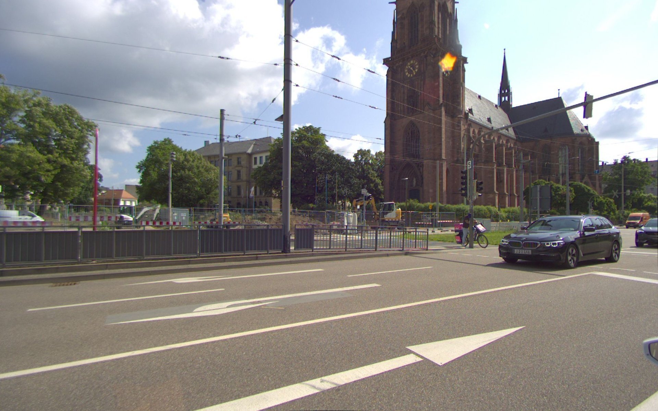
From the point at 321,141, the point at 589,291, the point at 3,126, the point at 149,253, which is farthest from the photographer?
the point at 321,141

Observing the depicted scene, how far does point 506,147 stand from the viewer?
2852 inches

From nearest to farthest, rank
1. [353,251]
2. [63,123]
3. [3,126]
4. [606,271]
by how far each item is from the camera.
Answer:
[606,271] → [353,251] → [3,126] → [63,123]

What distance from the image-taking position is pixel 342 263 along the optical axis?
1033 centimetres

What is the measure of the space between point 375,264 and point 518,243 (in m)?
4.40

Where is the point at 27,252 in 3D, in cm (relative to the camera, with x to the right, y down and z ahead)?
(-728, 102, 808)

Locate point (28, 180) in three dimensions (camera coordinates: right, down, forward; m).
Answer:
(-42.88, -3.73, 47.82)

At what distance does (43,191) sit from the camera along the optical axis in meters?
53.6

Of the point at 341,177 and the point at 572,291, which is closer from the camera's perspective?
the point at 572,291

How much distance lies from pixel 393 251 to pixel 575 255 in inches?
226

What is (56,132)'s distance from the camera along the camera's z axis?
179ft

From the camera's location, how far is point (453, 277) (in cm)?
768

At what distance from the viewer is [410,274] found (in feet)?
27.0

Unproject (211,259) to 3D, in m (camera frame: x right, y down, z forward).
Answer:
(-3.60, 1.48, 10.09)

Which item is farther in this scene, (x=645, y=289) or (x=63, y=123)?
(x=63, y=123)

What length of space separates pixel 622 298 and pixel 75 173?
212ft

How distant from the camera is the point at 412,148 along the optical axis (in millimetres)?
66176

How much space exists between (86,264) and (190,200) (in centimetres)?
7487

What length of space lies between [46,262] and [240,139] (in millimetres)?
13920

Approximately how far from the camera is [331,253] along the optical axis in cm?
1184

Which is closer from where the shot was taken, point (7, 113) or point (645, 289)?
point (645, 289)

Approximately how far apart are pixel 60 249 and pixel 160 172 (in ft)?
250

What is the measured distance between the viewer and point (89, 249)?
8.72 m
